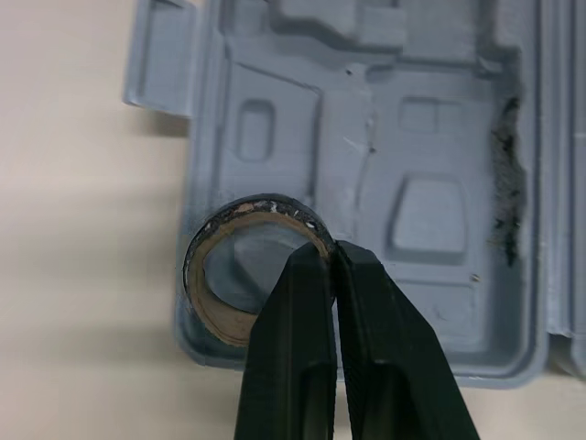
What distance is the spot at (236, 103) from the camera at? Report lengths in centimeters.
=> That's 12.7 cm.
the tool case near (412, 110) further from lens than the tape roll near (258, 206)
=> yes
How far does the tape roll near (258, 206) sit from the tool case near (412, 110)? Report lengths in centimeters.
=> That's roughly 7.1 cm.
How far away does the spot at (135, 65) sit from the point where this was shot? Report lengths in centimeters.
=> Depth: 11.6 cm.
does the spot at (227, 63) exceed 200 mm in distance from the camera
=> no
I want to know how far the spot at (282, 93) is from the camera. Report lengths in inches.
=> The depth is 5.1 in.
